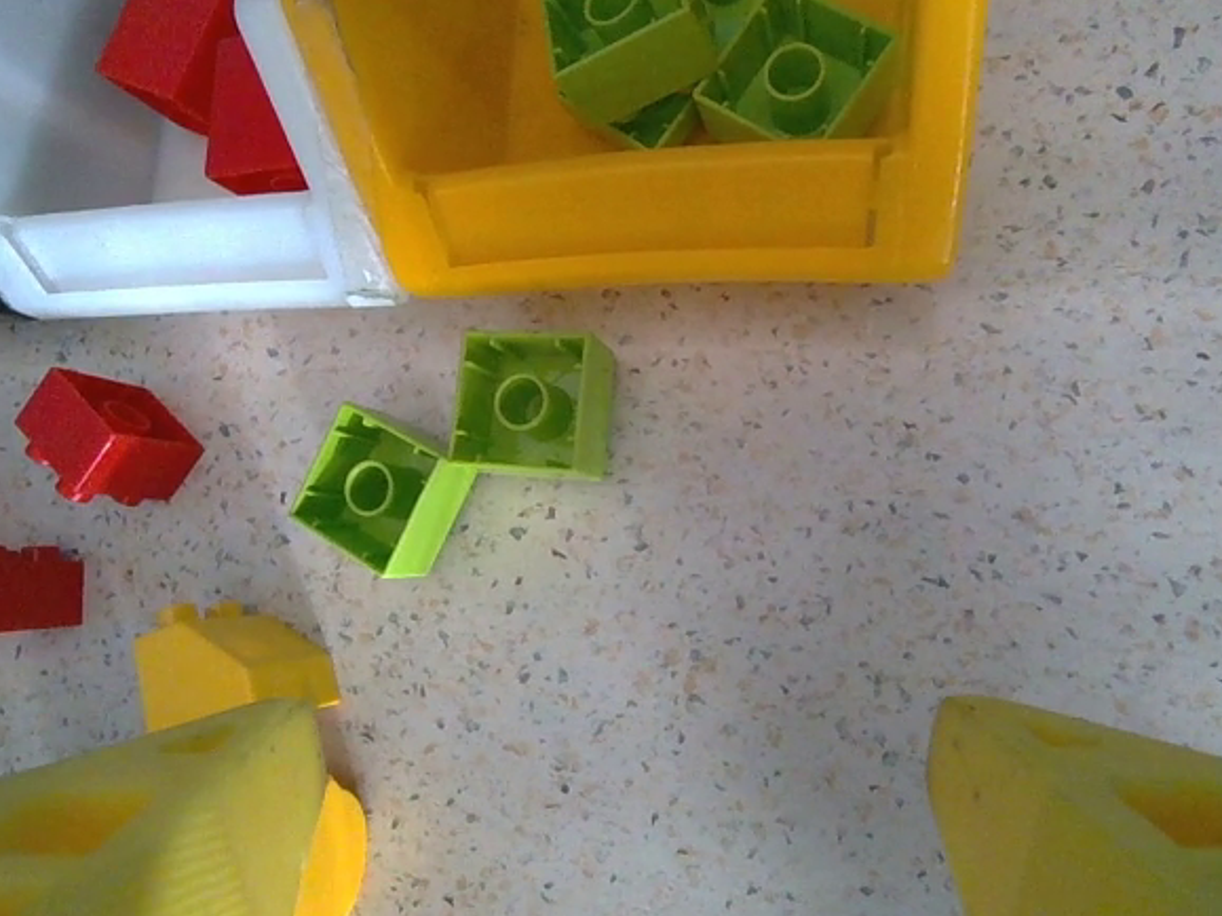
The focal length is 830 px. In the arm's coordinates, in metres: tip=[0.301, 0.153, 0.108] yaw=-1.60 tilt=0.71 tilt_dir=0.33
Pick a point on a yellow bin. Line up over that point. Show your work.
Yellow bin: pixel (651, 218)
Going straight down, the gripper lands at: (750, 672)
Gap right in the image ≈ -0.010 m
Gap up in the image ≈ 0.091 m
Image right, in the arm's axes = (cos(yaw), sin(yaw)) = (cos(-1.60), sin(-1.60)) = (-0.029, -1.000)
Image up, in the arm's axes = (-sin(yaw), cos(yaw)) = (1.000, -0.029)
Move = gap right × image right + gap up × image up = -0.010 × (-0.029, -1.000) + 0.091 × (1.000, -0.029) = (0.091, 0.007) m
Target = tip + move = (0.301, 0.153) + (0.091, 0.007) = (0.392, 0.160) m
Length of the move = √(0.091² + 0.007²) = 0.091 m
Lined up to begin with (within 0.02 m)? 0.091 ≥ 0.02, so no
